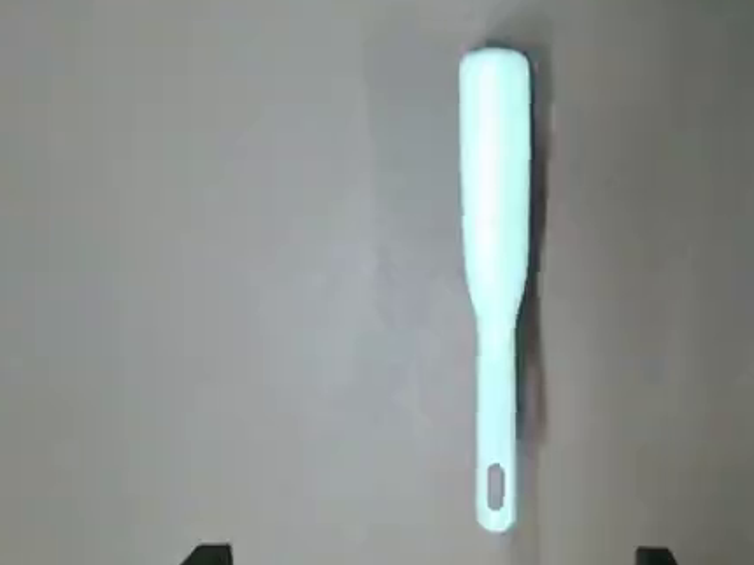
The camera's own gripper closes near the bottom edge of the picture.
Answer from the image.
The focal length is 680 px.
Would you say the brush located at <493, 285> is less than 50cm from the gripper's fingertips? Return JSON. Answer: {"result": true}
